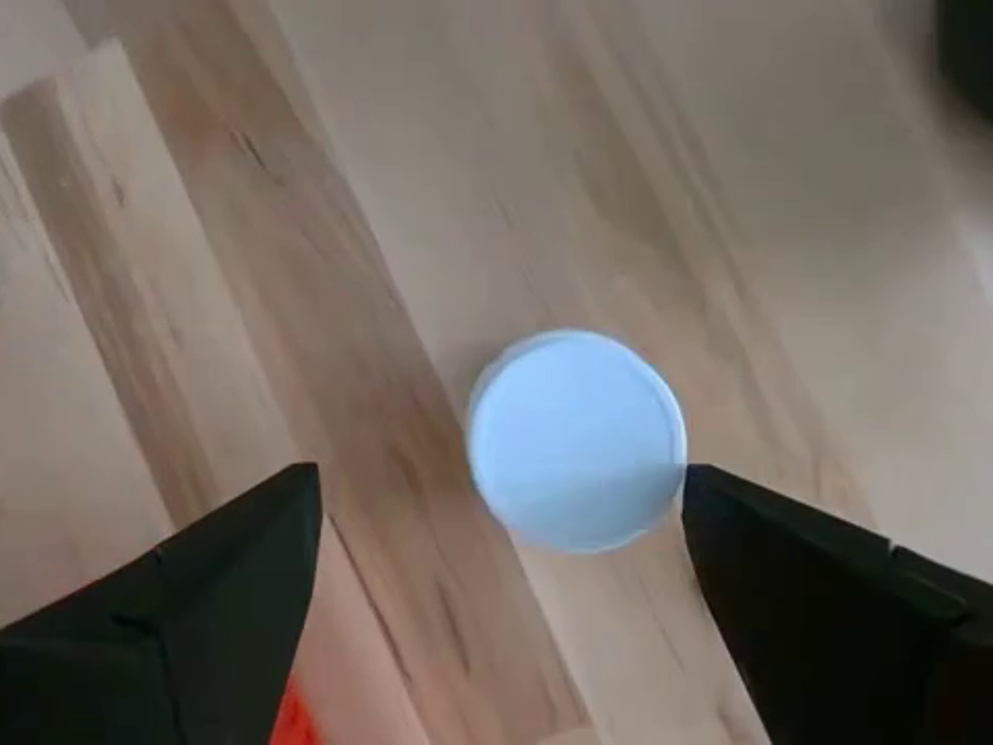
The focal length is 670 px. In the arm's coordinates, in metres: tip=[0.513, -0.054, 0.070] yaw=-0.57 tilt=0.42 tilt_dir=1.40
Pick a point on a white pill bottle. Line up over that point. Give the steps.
White pill bottle: pixel (576, 441)
Spot straight below the gripper: (511, 488)
Error right in the picture: about 0.010 m
Error up in the picture: about 0.007 m
Picture right, in the arm's axes = (cos(yaw), sin(yaw)) = (cos(-0.57), sin(-0.57)) = (0.842, -0.540)
Picture up, in the arm's axes = (-sin(yaw), cos(yaw)) = (0.540, 0.842)
Move = error right * picture right + error up * picture up = 0.010 * (0.842, -0.540) + 0.007 * (0.540, 0.842) = (0.012, 0.000) m
New position = tip + move = (0.513, -0.054) + (0.012, 0.000) = (0.525, -0.054) m
Distance to move = sqrt(0.012^2 + 0.000^2) = 0.012 m
Lined up to begin with (within 0.02 m)? 0.012 < 0.02, so yes
